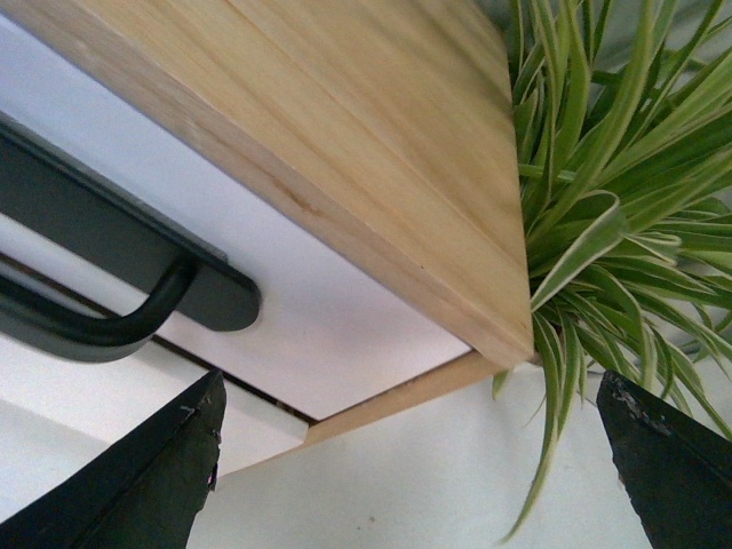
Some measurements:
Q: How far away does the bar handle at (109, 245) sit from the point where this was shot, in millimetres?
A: 113
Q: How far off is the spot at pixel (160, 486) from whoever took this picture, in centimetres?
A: 7.3
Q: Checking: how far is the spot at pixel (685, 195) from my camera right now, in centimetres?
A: 17.7
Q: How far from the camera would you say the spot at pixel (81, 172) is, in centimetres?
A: 10.2
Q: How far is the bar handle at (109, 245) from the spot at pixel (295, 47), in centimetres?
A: 7.1
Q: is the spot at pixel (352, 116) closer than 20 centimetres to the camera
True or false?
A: True
